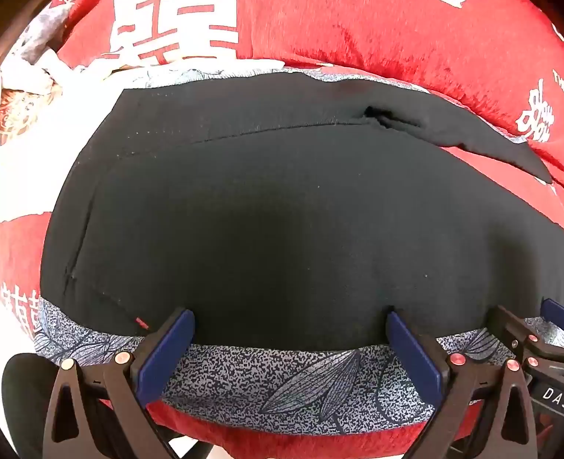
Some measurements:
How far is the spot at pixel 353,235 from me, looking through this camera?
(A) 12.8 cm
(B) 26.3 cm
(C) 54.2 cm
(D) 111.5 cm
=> A
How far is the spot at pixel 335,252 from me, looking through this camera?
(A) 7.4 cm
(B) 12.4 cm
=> B
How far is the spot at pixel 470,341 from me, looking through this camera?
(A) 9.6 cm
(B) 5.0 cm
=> A
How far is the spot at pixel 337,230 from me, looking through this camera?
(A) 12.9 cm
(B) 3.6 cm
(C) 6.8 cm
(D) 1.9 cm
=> A
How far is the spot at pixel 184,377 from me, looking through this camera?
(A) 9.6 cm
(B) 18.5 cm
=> A
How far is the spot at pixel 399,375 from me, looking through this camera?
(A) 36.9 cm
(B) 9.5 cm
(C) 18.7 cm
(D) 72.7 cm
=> B
